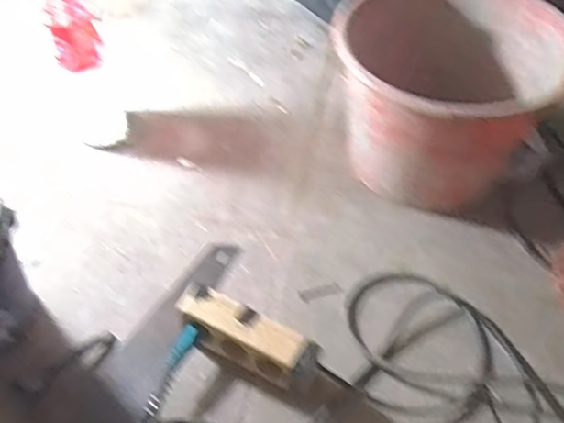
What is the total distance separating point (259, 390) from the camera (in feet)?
2.08

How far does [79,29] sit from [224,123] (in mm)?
240

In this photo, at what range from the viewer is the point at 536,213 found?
0.83 m

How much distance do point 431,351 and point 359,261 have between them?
0.14 metres

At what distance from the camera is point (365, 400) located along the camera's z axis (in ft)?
2.12

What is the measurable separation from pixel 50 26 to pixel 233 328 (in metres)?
0.48

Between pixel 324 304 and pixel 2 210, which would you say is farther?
pixel 324 304

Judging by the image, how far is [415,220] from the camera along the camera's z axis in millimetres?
818

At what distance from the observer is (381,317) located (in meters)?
0.71

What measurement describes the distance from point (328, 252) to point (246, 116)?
277 mm

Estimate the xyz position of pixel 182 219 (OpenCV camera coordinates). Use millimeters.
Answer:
(-129, 11, 787)

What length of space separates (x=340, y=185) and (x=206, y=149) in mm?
206

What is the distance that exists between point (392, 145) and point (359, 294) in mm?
184

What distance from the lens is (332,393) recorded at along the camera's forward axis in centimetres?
64.2

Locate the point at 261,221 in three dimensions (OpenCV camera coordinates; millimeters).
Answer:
(-27, 14, 807)

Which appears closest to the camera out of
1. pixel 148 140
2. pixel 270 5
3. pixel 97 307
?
pixel 97 307

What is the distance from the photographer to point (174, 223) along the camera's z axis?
781mm

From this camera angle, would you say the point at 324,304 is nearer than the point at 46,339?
No

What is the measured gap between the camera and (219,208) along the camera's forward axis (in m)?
0.81

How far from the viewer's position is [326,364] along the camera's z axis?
658 millimetres

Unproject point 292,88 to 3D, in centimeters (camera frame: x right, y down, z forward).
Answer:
(1.4, -19.4, 100.3)

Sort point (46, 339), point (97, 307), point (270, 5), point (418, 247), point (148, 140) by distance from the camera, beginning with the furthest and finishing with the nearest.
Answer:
point (270, 5), point (148, 140), point (418, 247), point (97, 307), point (46, 339)
